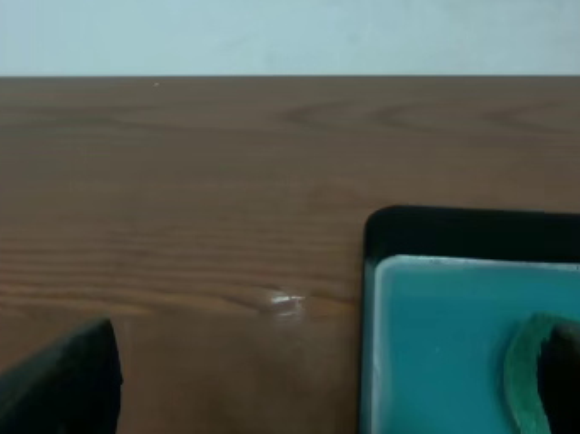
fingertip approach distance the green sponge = 0.129 metres.
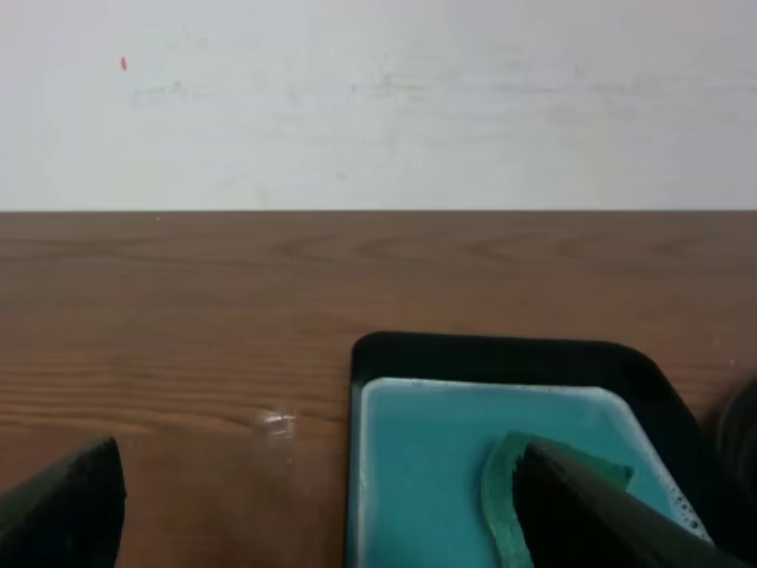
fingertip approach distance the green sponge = 0.126 metres.
